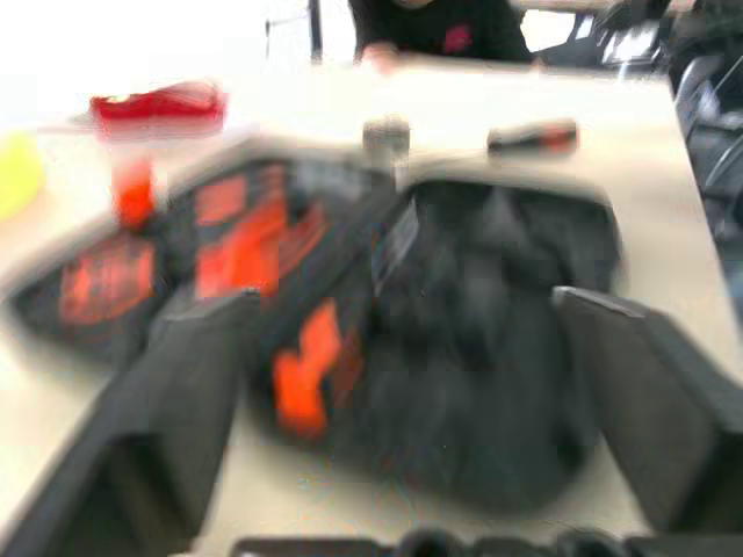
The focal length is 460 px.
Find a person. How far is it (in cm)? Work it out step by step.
Location: (441, 29)
Edges: (355, 31), (521, 31)
Span in the image = 521 - 355 = 166 px
Physical span ≈ 33.2 cm
Distance from the camera = focal length · physical span / span in the image = 460 · 33.2 / 166 = 92.0 cm
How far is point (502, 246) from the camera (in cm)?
26.8
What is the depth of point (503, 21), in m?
0.885
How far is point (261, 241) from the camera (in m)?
0.281
